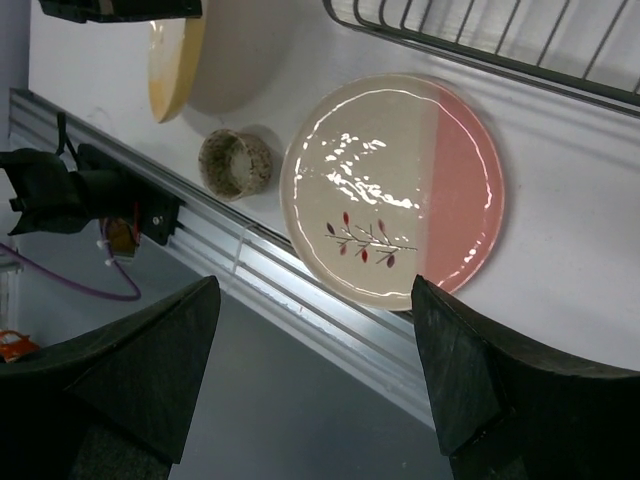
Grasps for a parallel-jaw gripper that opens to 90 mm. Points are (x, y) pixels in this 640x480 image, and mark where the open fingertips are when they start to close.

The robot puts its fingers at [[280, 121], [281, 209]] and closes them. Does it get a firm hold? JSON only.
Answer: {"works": false, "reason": "slips"}

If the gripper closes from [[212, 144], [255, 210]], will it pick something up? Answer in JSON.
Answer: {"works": true}

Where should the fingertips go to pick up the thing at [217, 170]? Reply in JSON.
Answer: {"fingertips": [[240, 121], [245, 207]]}

